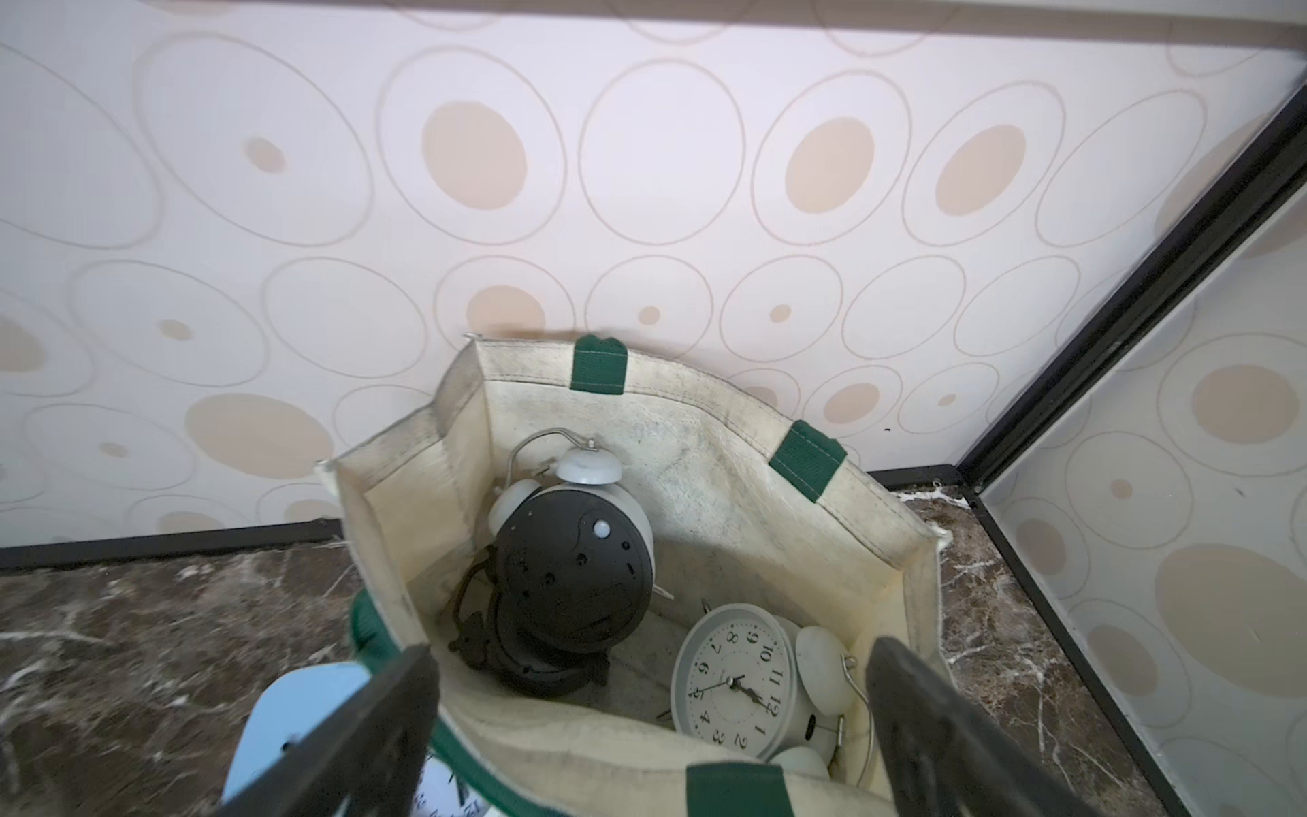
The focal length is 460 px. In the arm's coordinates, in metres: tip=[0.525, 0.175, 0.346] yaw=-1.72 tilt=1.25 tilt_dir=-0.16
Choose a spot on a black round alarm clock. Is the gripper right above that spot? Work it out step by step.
Black round alarm clock: at (572, 572)
Going straight down, the gripper lands at: (639, 773)
Error right in the picture ≈ -0.050 m
Error up in the picture ≈ 0.124 m
Picture right, in the arm's axes = (cos(yaw), sin(yaw)) = (cos(-1.72), sin(-1.72)) = (-0.149, -0.989)
Picture up, in the arm's axes = (-sin(yaw), cos(yaw)) = (0.989, -0.149)
Move = error right · picture right + error up · picture up = -0.050 · (-0.149, -0.989) + 0.124 · (0.989, -0.149) = (0.130, 0.031) m
Goal = tip + move = (0.525, 0.175) + (0.130, 0.031) = (0.655, 0.206) m
Distance to move = √(0.130² + 0.031²) = 0.134 m
Lined up (within 0.02 m)? 0.134 ≥ 0.02, so no
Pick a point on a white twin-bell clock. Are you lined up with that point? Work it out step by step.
White twin-bell clock: at (585, 465)
Going straight down, the gripper lands at: (639, 773)
Error right in the picture ≈ -0.043 m
Error up in the picture ≈ 0.177 m
Picture right, in the arm's axes = (cos(yaw), sin(yaw)) = (cos(-1.72), sin(-1.72)) = (-0.149, -0.989)
Picture up, in the arm's axes = (-sin(yaw), cos(yaw)) = (0.989, -0.149)
Move = error right · picture right + error up · picture up = -0.043 · (-0.149, -0.989) + 0.177 · (0.989, -0.149) = (0.181, 0.016) m
Goal = tip + move = (0.525, 0.175) + (0.181, 0.016) = (0.706, 0.191) m
Distance to move = √(0.181² + 0.016²) = 0.182 m
Lined up (within 0.02 m)? 0.182 ≥ 0.02, so no
